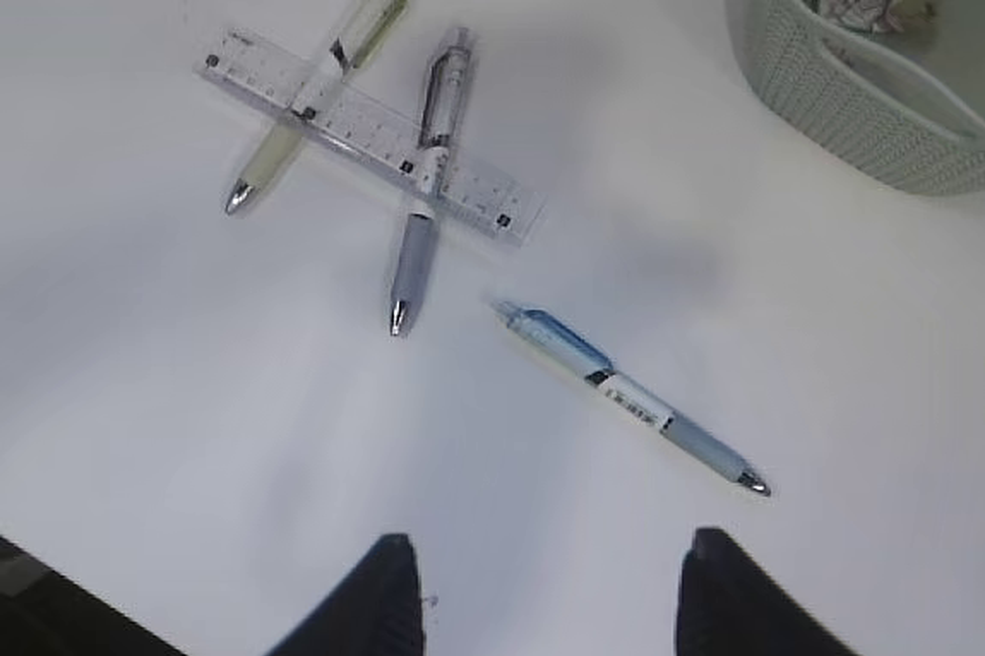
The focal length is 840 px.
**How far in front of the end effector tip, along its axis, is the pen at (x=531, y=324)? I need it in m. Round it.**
0.25 m

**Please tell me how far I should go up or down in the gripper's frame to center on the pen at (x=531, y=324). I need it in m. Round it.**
0.06 m down

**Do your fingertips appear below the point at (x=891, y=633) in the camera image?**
no

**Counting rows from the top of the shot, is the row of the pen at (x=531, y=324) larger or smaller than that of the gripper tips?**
smaller

